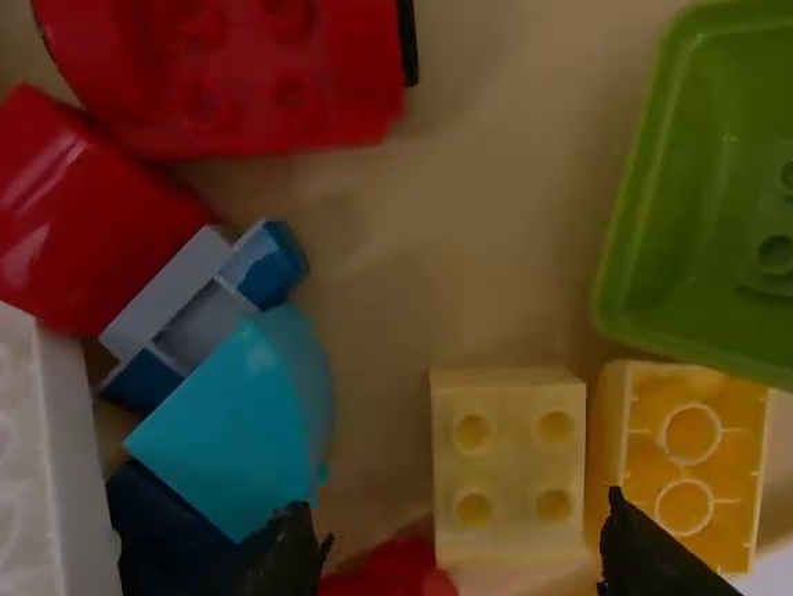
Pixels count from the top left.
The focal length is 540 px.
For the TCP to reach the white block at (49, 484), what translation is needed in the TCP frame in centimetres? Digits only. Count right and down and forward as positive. (-6.6, -1.3, -0.3)
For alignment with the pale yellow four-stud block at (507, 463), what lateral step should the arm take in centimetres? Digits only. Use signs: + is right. +1.1
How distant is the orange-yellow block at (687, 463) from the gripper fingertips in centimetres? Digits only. 5.4
